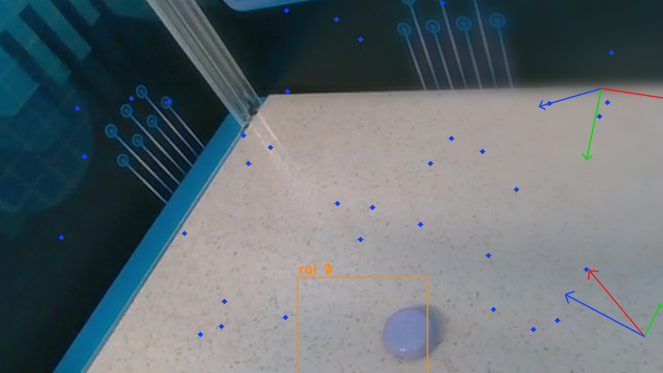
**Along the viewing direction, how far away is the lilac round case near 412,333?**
About 50 cm from the camera.

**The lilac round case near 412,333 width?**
The lilac round case near 412,333: about 5 cm.

